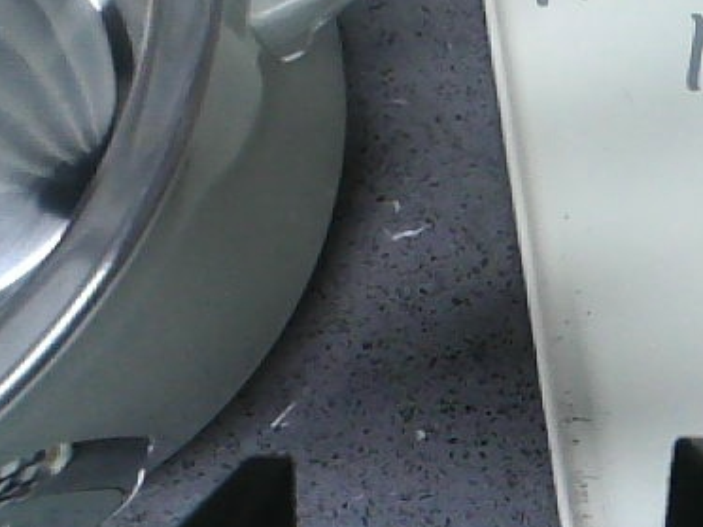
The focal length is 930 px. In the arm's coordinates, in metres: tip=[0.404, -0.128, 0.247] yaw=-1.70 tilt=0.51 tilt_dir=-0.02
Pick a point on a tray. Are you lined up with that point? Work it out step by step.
Tray: at (679, 6)
Going straight down, the gripper lands at: (495, 442)
Gap right in the image ~ 0.060 m
Gap up in the image ~ 0.144 m
Image right, in the arm's axes = (cos(yaw), sin(yaw)) = (cos(-1.70), sin(-1.70)) = (-0.129, -0.992)
Image up, in the arm's axes = (-sin(yaw), cos(yaw)) = (0.992, -0.129)
Move = gap right * image right + gap up * image up = 0.060 * (-0.129, -0.992) + 0.144 * (0.992, -0.129) = (0.135, -0.078) m
Target = tip + move = (0.404, -0.128) + (0.135, -0.078) = (0.539, -0.206) m
Length of the move = sqrt(0.135**2 + (-0.078)**2) = 0.156 m
Lined up (within 0.02 m)? 0.156 >= 0.02, so no
